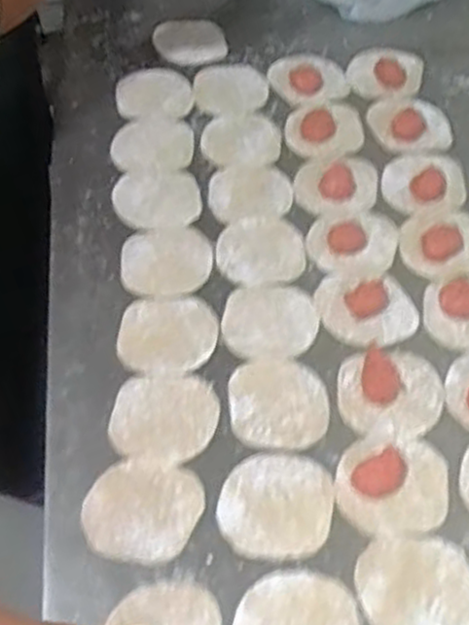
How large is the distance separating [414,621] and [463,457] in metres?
0.138

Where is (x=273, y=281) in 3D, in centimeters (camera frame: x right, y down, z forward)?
(3.7, -2.9, 72.2)

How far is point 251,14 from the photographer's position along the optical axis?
1020 millimetres

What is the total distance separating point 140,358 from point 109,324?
0.045 metres

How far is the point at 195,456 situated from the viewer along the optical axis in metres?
0.607

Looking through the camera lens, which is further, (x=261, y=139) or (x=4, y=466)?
(x=4, y=466)

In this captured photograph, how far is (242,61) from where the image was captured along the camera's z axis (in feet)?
2.991

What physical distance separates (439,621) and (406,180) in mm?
441

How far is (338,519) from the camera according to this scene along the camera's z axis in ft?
1.902

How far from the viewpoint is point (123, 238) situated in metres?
0.746

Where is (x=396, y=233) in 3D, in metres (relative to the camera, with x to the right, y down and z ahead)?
(0.158, -0.077, 0.762)

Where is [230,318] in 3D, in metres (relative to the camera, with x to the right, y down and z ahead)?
(-0.004, 0.005, 0.688)

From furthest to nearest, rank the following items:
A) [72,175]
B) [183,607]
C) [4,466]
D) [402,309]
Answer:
[4,466], [72,175], [402,309], [183,607]

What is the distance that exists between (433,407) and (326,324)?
117 mm

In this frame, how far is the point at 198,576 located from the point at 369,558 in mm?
125

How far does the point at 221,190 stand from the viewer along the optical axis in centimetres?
78.5

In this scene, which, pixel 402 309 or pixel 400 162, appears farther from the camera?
pixel 400 162

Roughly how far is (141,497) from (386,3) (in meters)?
0.698

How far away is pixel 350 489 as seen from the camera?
23.39 inches

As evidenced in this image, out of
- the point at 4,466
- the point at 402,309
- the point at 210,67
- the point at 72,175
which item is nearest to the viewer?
the point at 402,309

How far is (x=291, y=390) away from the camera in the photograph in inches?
25.43

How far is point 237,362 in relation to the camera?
66.3 cm

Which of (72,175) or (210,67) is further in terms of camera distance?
(210,67)
